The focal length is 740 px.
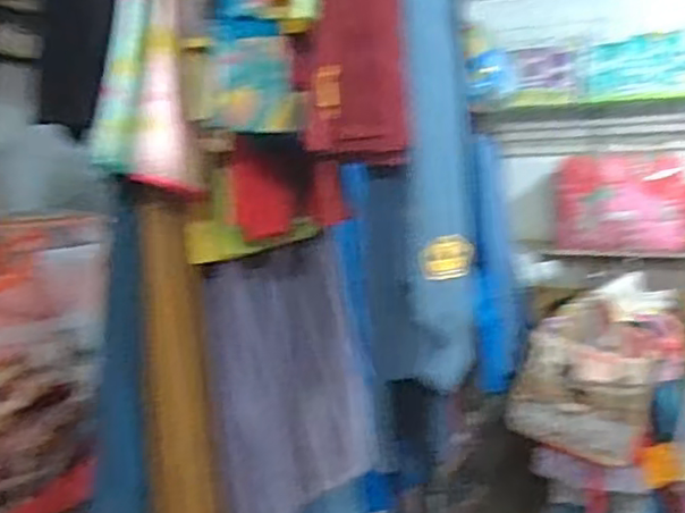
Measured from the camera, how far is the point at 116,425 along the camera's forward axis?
87.9 centimetres

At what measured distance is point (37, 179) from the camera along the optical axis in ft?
4.61

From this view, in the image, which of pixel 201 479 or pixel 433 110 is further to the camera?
pixel 201 479

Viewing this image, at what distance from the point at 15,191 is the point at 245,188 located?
0.69 meters

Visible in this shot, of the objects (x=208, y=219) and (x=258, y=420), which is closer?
(x=208, y=219)

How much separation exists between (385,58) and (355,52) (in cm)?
3.0

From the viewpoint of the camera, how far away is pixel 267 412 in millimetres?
1034

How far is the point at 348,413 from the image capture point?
1155 millimetres

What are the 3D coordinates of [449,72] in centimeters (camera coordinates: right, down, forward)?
(11.0, -18.8, 74.7)

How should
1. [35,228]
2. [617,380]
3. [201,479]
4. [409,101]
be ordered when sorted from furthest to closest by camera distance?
[617,380] → [35,228] → [201,479] → [409,101]

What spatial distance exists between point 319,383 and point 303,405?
45 mm

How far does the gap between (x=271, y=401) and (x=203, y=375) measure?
0.19m

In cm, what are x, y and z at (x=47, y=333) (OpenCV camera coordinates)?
(-39.7, 10.3, 101.7)

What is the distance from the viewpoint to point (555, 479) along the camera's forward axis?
2.28m

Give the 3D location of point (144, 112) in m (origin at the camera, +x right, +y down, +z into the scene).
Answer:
(-0.200, -0.146, 0.761)

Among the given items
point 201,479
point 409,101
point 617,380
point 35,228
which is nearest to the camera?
point 409,101

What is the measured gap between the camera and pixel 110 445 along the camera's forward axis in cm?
88.0

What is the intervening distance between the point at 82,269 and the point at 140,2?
420mm

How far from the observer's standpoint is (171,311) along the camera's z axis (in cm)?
86.5

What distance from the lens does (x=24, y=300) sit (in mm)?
986

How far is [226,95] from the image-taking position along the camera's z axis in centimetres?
76.3

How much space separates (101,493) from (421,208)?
1.697 feet
